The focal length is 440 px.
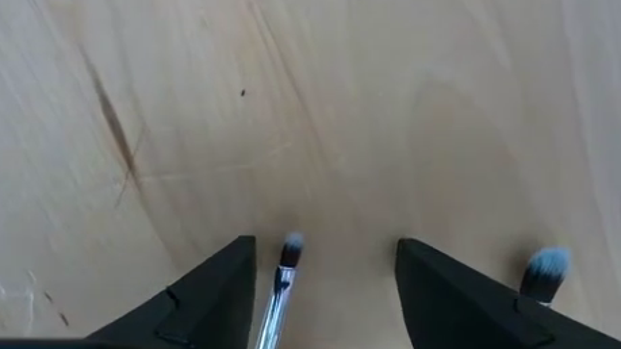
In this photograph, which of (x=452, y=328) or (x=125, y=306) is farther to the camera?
(x=125, y=306)

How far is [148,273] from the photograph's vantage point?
4.26 inches

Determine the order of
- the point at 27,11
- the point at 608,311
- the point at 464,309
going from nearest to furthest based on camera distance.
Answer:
the point at 464,309, the point at 27,11, the point at 608,311

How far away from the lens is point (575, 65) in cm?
10.3

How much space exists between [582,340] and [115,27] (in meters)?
0.104

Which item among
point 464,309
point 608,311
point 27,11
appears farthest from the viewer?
point 608,311

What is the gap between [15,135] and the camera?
0.099 meters

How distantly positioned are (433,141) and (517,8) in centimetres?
3.4

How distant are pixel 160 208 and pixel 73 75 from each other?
3.7 cm

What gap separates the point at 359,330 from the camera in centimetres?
11.4

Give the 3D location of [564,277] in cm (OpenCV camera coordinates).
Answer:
(6.4, 2.6, 11.3)

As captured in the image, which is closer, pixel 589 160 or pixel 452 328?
pixel 452 328

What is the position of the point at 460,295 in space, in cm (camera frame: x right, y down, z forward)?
(2.5, 2.0, 7.4)

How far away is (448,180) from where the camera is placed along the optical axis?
107 mm

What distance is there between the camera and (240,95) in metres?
0.100

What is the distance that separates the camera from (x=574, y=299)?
0.378ft

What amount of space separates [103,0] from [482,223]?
103mm

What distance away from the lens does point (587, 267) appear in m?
0.114

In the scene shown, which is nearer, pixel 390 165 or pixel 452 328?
pixel 452 328

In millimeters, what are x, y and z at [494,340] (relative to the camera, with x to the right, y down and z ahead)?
(26, 24, 64)

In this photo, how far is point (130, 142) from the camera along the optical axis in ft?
0.332

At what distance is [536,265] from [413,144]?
0.144ft

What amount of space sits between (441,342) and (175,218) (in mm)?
65
